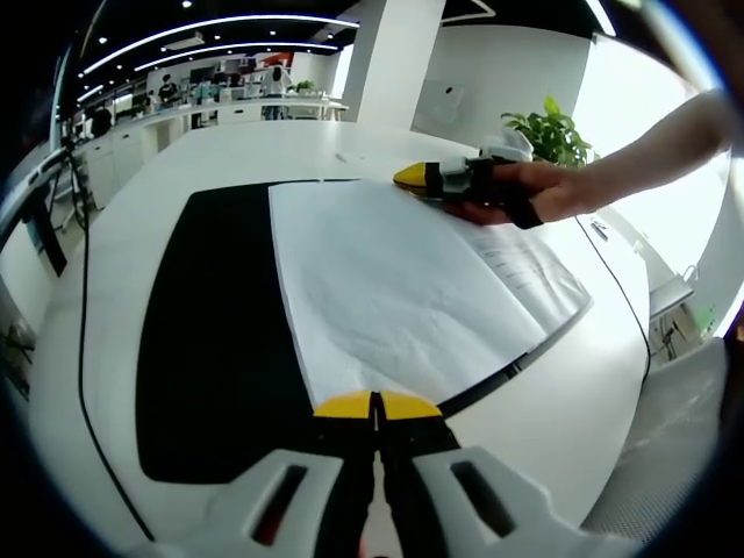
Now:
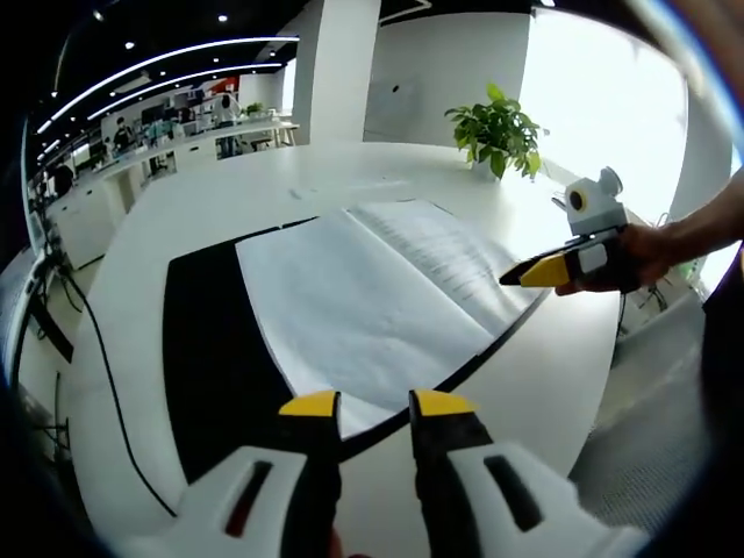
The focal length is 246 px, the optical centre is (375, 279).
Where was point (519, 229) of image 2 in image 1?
[563, 240]
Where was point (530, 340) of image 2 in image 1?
[575, 347]
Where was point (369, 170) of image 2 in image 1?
[418, 153]
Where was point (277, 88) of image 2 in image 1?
[330, 71]
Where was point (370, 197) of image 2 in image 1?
hidden
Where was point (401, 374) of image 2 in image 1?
[447, 354]
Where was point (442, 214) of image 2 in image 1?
hidden
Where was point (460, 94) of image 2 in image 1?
[514, 105]
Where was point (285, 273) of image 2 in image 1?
[320, 222]
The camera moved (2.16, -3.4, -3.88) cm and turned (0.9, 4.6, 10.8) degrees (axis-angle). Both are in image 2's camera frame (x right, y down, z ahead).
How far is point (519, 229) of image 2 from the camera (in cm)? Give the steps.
Match in image 1: (563, 240)
Lens distortion: too large to triangulate
Depth by eye: about 46.1 cm
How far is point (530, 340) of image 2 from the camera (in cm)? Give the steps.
Match in image 1: (575, 347)
Lens distortion: too large to triangulate
Depth by eye: about 23.0 cm
